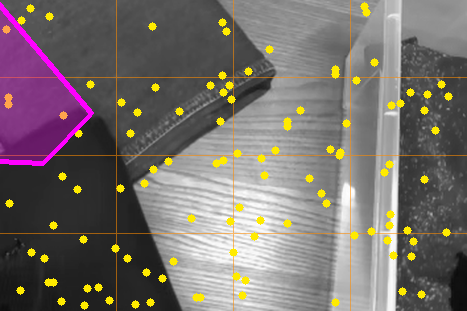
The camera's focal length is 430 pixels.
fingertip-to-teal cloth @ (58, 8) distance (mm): 338
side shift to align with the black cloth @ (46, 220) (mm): left 131
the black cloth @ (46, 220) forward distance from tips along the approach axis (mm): 153
